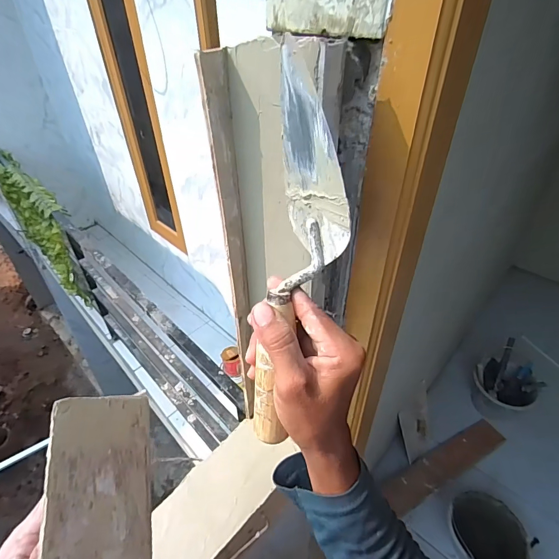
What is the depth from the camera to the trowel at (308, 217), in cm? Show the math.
Opposite edges: (303, 59), (270, 445)
True size across the line of sight ≈ 31.6 cm
Apparent size = √((303 - 270)² + (445 - 59)²) = 387 px
Focal length ≈ 360 px
Depth = focal length × true size / apparent size = 360 × 31.6 / 387 = 29.4 cm
